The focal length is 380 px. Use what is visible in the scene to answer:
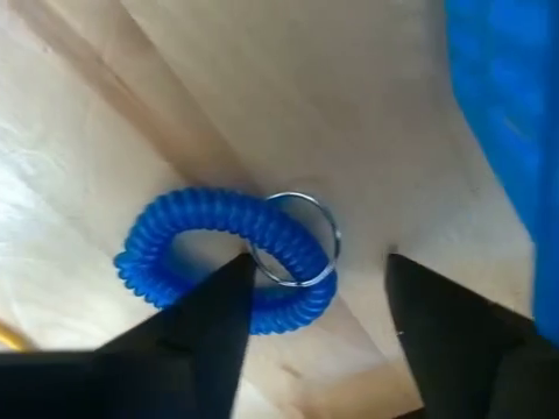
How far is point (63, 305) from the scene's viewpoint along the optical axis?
10.8cm

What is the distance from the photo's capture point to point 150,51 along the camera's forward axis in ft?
0.247

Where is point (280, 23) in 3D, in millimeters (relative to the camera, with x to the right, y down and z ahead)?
(0, -36, 73)

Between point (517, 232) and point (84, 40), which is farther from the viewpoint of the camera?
point (517, 232)

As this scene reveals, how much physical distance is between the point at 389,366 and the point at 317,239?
2.46 inches

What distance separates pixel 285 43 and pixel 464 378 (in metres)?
0.072

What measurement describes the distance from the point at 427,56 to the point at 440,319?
54mm

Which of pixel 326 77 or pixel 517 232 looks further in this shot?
pixel 517 232

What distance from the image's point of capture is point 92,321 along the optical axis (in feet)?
0.368

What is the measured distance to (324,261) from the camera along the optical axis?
0.326 feet

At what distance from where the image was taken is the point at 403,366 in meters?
0.130

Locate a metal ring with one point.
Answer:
[296,238]

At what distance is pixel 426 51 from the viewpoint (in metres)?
0.077

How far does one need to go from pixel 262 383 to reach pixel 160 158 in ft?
0.285

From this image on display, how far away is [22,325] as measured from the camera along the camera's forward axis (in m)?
0.112

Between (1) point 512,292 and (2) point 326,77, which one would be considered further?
(1) point 512,292

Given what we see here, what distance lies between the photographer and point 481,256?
0.348ft

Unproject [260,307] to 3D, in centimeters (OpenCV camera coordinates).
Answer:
(-0.5, 2.7, 10.5)
